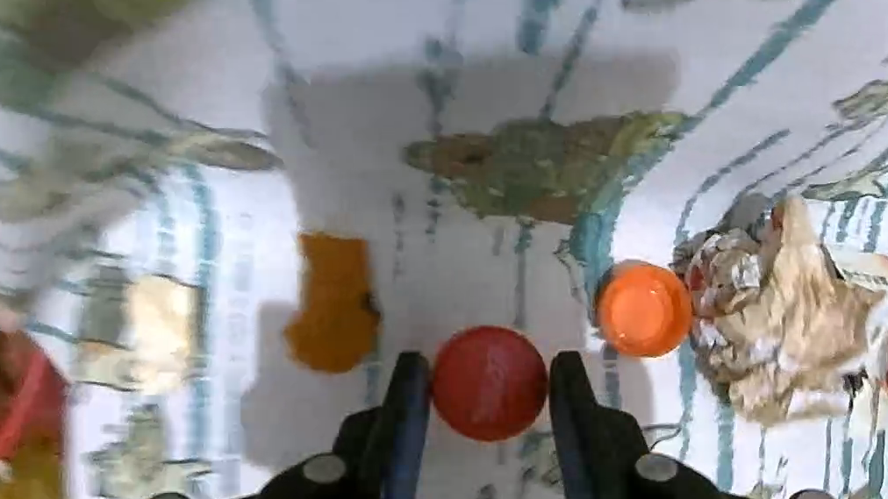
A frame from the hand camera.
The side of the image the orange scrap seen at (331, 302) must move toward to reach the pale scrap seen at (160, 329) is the left.
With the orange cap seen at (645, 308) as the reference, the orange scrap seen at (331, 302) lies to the left in the picture.
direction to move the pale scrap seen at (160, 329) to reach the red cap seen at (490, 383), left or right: right
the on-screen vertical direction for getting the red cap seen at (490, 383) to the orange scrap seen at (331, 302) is up
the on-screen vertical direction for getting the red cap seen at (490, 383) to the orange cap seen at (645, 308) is up
